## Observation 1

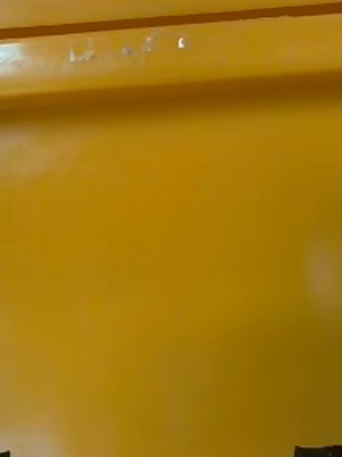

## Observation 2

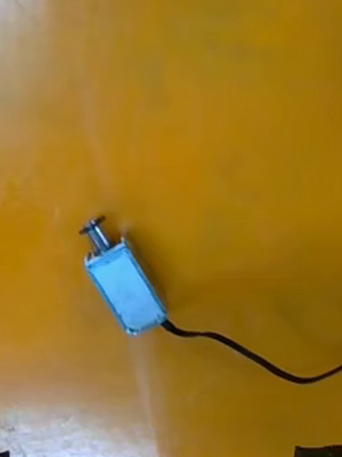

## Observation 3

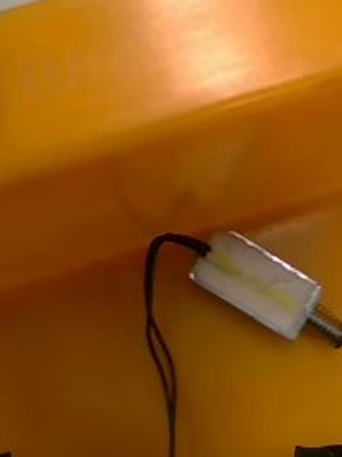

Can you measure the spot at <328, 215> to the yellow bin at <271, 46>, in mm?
Somewhere around 68 mm.

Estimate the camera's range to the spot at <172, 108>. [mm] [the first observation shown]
The depth is 231 mm.

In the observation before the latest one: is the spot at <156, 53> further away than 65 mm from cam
yep

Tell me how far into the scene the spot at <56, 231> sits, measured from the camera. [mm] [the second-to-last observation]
The spot at <56, 231> sits about 152 mm away.

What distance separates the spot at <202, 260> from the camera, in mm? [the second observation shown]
About 155 mm.

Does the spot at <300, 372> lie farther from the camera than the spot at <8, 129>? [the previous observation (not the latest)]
yep

